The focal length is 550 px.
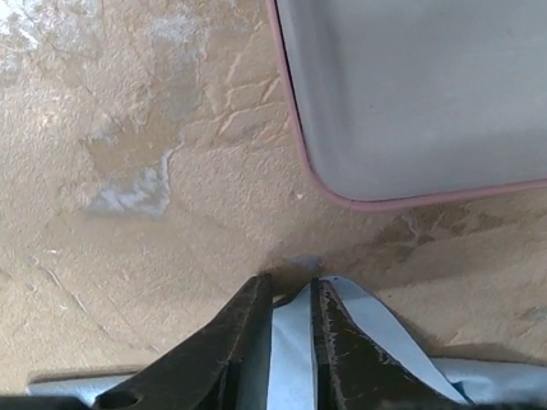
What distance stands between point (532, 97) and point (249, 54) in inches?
2.41

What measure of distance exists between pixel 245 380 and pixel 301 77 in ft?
0.20

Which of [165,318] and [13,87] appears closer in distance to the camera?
[13,87]

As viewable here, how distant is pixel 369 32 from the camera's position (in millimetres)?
108

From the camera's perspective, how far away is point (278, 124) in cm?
12.3

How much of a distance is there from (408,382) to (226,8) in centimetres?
7.7

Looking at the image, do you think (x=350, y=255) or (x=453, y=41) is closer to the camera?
(x=453, y=41)

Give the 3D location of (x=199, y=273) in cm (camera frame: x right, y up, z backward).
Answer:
(-1.9, -1.8, -14.9)

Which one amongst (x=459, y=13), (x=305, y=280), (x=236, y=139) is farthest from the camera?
(x=305, y=280)

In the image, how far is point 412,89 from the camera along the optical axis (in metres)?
0.11

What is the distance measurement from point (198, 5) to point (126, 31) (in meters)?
0.02

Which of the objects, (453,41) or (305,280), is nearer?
(453,41)

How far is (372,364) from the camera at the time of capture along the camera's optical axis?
8.6 cm

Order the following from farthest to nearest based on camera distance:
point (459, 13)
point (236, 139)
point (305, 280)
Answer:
point (305, 280), point (236, 139), point (459, 13)

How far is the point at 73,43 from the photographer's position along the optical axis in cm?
11.5

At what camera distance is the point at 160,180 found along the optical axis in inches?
5.23

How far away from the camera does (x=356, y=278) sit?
148 mm

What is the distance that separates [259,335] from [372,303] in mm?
50

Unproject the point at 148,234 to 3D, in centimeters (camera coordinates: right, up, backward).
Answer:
(-3.1, -0.8, -14.3)

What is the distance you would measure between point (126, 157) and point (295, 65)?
1.80 inches

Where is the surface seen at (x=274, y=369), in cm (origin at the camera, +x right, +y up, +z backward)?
(0.1, -5.0, -16.5)

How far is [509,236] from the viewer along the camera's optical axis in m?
0.14

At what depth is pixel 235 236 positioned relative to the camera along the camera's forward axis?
0.465 feet
